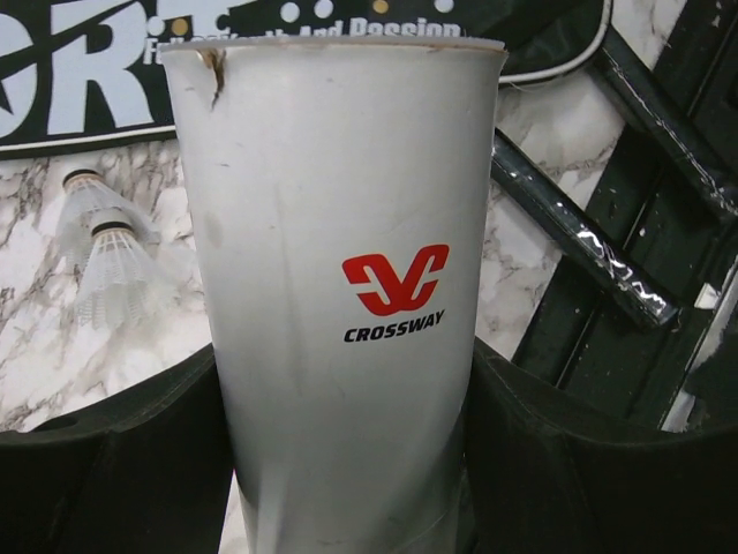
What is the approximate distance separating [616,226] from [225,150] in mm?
283

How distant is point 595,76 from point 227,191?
0.965 ft

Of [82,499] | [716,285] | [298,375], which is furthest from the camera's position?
[716,285]

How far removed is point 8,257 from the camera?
0.343 meters

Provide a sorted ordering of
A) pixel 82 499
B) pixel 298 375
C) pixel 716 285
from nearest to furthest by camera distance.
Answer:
pixel 82 499
pixel 298 375
pixel 716 285

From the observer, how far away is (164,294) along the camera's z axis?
32.4 cm

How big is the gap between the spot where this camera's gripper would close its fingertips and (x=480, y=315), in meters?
0.165

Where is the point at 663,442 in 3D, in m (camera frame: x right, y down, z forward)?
(0.027, 0.015, 0.041)

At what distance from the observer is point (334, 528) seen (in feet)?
0.321

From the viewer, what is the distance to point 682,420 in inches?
10.68

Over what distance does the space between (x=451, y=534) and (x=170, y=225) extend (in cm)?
28.9

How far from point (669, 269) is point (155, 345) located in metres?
0.350

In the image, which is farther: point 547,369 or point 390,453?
point 547,369

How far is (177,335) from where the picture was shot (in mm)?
321

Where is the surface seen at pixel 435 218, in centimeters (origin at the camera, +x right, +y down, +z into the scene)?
(1.1, -1.1, 8.1)

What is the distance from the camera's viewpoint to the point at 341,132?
70mm

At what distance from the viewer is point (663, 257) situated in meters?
0.284

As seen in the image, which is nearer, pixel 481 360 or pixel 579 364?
pixel 481 360

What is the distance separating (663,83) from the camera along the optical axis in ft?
0.961

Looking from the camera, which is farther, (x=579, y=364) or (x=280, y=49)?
(x=579, y=364)

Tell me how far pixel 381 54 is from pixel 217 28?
0.304m

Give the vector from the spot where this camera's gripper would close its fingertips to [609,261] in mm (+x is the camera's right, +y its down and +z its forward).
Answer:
(146, -31, 115)

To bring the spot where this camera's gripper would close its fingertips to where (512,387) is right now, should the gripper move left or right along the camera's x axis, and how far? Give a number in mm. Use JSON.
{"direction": "right", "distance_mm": 36}

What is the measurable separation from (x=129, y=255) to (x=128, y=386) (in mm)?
99

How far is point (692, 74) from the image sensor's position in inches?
11.48

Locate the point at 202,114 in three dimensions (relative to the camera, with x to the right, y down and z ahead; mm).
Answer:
(-29, -29, 76)

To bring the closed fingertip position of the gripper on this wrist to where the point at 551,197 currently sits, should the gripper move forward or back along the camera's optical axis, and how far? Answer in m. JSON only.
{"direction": "forward", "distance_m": 0.123}
